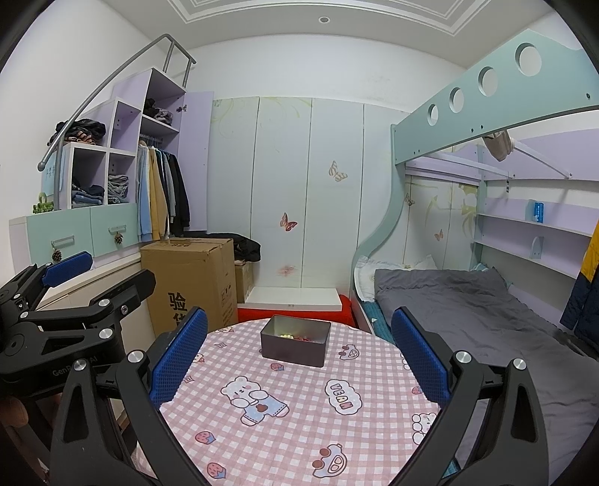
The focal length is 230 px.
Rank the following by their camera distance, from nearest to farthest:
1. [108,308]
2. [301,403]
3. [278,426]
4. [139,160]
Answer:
[108,308] < [278,426] < [301,403] < [139,160]

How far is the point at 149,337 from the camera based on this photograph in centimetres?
104.3

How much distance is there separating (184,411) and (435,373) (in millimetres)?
408

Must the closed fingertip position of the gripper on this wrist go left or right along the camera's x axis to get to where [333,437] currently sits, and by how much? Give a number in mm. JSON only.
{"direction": "right", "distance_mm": 52}

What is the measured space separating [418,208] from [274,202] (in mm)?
1096

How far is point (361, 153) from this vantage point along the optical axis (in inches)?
61.20

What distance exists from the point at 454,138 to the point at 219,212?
156.4 cm

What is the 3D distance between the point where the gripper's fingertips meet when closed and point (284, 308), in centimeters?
136.8

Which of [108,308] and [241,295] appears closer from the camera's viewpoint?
[108,308]

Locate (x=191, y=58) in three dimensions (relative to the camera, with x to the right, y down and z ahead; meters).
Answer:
(-0.883, -1.520, 1.286)

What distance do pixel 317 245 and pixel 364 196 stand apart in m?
0.502

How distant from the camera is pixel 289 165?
158.6cm

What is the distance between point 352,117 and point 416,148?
0.600 metres

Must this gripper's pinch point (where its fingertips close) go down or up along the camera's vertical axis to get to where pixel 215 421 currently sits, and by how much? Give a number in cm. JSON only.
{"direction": "down", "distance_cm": 25.6}

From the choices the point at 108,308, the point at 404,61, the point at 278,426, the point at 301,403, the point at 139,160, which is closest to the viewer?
the point at 108,308

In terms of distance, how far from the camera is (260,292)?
1622 millimetres

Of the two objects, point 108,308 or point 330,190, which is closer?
point 108,308

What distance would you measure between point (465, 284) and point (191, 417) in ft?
5.345

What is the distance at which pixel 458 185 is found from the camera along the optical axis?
1548 millimetres

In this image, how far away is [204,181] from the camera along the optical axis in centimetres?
155.6

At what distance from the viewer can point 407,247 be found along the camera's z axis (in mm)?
1661

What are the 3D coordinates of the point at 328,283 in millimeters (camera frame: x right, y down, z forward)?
(230, 303, 1737)

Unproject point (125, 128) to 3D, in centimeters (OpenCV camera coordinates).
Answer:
(-104.8, -69.9, 97.6)

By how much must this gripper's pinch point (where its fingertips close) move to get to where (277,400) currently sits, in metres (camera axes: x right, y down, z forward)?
(-0.038, 0.246, 0.216)

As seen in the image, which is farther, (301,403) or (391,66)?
(391,66)

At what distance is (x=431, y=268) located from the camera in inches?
63.24

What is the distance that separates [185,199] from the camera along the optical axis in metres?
1.473
